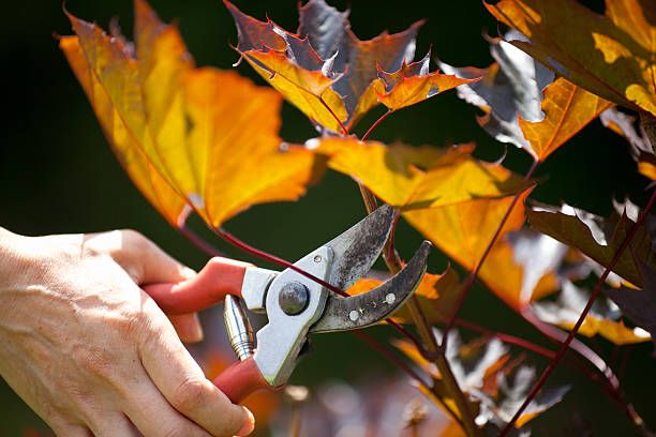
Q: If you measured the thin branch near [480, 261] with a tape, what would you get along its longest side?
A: About 10.4cm.
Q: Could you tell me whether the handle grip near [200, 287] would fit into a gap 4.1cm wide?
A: Yes.
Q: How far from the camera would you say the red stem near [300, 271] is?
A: About 60.6cm.
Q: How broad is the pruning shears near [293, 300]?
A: About 4.9cm.
